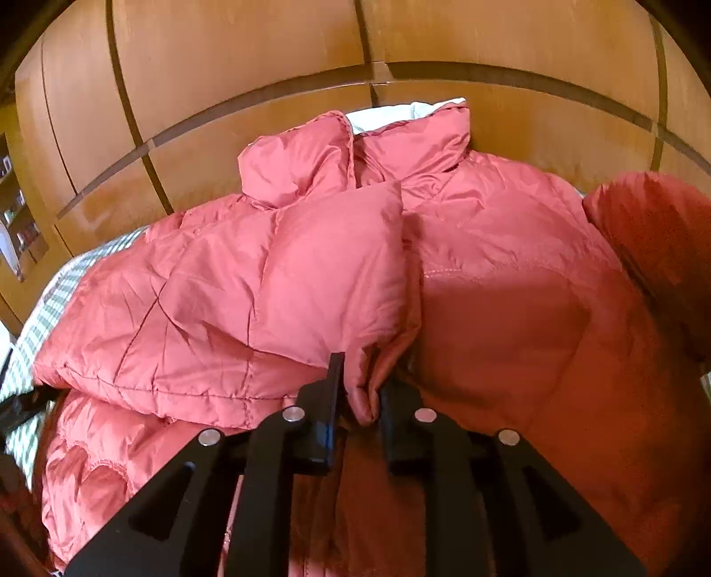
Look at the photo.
Checking: how far is the spot at pixel (x=297, y=410) from the spot at pixel (x=522, y=203) in centimetres? Leave out the unit.
Answer: 18
Checking: how far is the spot at pixel (x=377, y=315) from my camera right now in centimetres? Leave out the unit.
Answer: 10
distance camera the spot at pixel (x=392, y=357)
(Unit: centimetres) Leave out the unit.
Answer: 10
Give me the direct distance from the spot at pixel (x=245, y=113) to the spot at pixel (x=392, y=357). (Unit: centimetres) Leave out the unit.
Answer: 34
From the camera's point of view, is the spot at pixel (x=297, y=410) or the spot at pixel (x=245, y=99) farther away?
Answer: spot at pixel (x=245, y=99)
Camera-to-spot at pixel (x=263, y=128) range in centimetres? Leave out the unit.
Answer: 28
What distance separates the spot at pixel (x=377, y=315) from the spot at pixel (x=263, y=128) in centimetres? Leave out the unit.
Answer: 30
